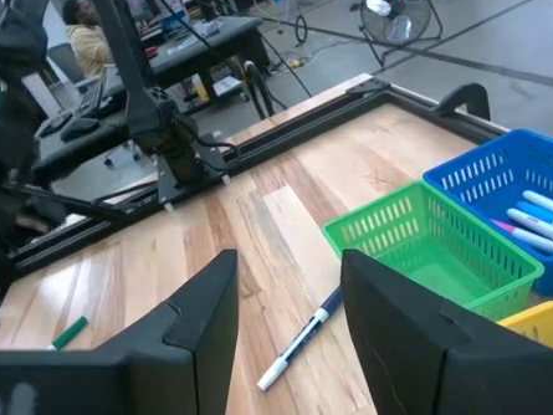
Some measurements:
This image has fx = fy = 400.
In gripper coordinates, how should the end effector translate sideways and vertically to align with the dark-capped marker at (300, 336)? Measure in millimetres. Right: 33 millimetres / down: 192 millimetres.
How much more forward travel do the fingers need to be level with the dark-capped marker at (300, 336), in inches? ~7.8 inches.
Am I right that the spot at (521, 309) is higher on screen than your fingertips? No.
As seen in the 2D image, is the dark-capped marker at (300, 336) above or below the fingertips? Below.
